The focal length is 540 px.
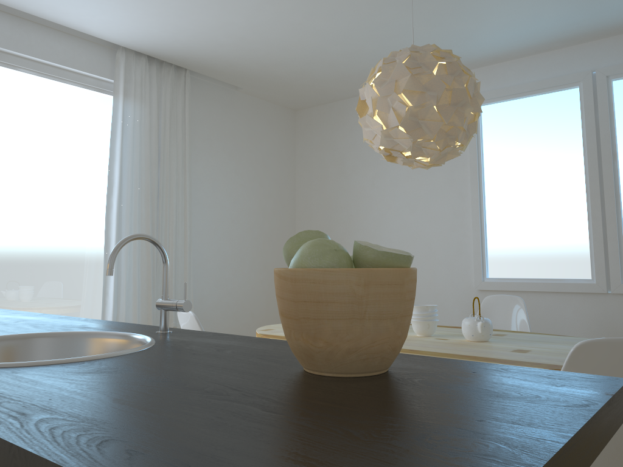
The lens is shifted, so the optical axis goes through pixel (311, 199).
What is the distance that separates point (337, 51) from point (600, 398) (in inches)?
147

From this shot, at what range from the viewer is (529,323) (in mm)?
3309

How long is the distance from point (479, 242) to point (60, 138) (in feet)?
10.5

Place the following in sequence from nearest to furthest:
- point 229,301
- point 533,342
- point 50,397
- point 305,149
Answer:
point 50,397, point 533,342, point 229,301, point 305,149

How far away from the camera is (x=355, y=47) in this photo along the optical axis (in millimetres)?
3998

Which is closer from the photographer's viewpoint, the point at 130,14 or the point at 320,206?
the point at 130,14

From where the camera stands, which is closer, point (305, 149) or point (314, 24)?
point (314, 24)

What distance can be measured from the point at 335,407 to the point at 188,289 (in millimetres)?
3892

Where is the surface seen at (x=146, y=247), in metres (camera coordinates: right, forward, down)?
(-1.22, 3.98, 0.35)

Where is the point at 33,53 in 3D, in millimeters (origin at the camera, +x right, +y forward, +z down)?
(-1831, 3550, -965)

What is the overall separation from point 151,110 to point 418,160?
237 cm

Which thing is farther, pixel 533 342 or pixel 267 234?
pixel 267 234

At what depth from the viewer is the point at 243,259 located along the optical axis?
489cm

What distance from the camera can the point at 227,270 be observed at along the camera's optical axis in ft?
15.5

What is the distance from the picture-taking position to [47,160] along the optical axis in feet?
12.0

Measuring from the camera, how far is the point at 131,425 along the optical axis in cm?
49

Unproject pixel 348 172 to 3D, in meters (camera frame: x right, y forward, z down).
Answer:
(0.35, 5.16, -0.26)

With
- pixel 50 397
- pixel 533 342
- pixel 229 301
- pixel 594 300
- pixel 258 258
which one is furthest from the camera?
pixel 258 258

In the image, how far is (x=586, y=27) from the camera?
3.67 meters

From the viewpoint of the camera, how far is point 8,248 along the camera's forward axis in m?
3.42

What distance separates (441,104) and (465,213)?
6.77 ft

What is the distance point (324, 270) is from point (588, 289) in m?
3.63

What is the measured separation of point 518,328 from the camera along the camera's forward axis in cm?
336
